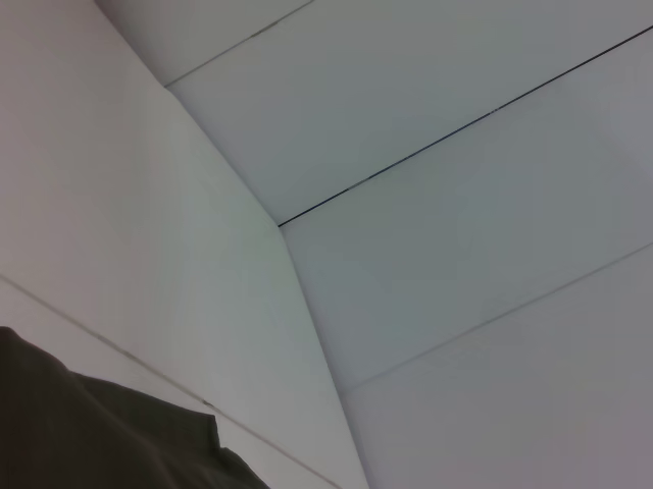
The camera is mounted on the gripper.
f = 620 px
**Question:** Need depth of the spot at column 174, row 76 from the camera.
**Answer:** about 0.950 metres

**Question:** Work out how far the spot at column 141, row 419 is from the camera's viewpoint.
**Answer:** about 0.428 metres

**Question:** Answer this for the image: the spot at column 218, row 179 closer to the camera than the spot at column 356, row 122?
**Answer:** yes

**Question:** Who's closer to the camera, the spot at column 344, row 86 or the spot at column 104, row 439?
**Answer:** the spot at column 104, row 439

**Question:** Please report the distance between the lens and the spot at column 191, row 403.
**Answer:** about 0.516 metres

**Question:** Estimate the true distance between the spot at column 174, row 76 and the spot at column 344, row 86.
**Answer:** about 0.282 metres

